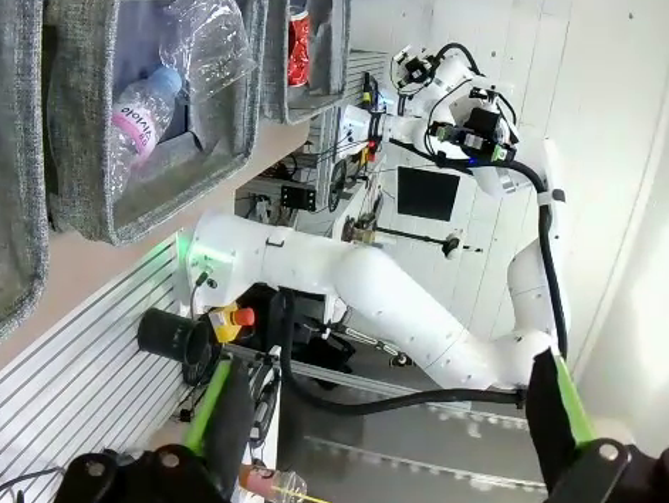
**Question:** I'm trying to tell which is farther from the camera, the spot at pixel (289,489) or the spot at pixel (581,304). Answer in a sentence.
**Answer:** Checking the spot at pixel (289,489) against the spot at pixel (581,304), the farther from the camera turns out to be the spot at pixel (581,304).

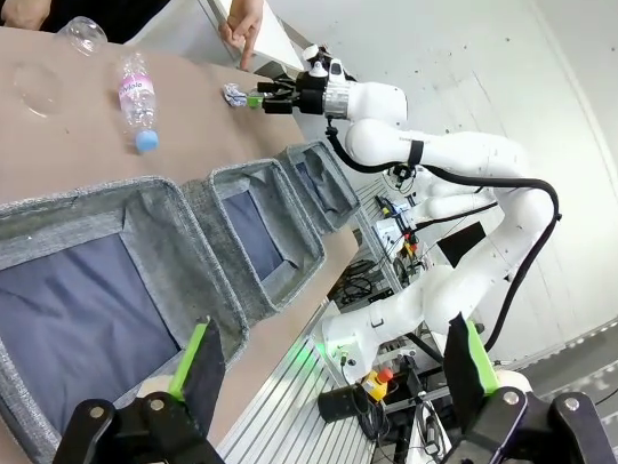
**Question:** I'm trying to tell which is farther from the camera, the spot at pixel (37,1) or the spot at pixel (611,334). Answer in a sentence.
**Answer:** Checking the spot at pixel (37,1) against the spot at pixel (611,334), the farther from the camera turns out to be the spot at pixel (611,334).

